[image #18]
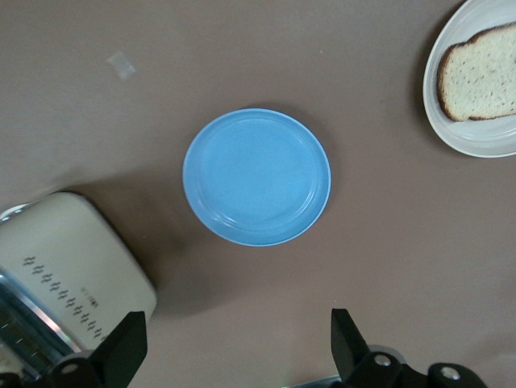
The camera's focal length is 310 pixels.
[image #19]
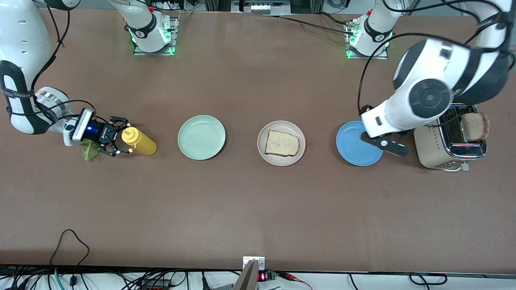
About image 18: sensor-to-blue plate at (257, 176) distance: 43.5 cm
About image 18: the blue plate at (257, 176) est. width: 20.1 cm
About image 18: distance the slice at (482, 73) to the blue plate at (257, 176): 29.5 cm
